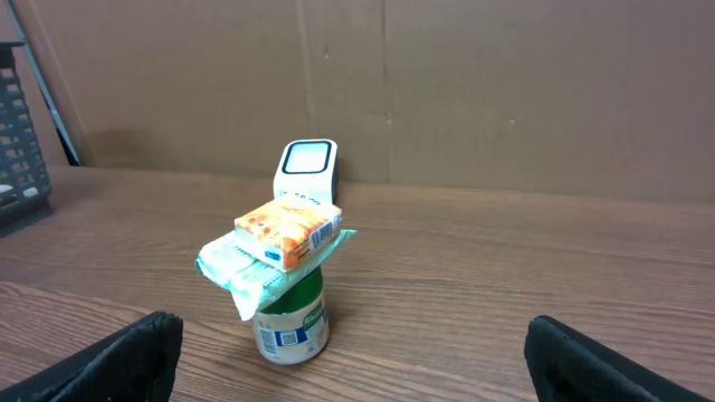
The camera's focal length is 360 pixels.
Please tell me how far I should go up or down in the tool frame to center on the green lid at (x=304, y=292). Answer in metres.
0.116 down
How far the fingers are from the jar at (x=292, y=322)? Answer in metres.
0.211
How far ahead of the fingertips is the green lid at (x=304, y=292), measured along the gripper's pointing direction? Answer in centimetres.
16.0
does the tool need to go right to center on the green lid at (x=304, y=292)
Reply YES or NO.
NO
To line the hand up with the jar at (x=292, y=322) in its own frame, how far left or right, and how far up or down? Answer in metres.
0.051 left, 0.138 down
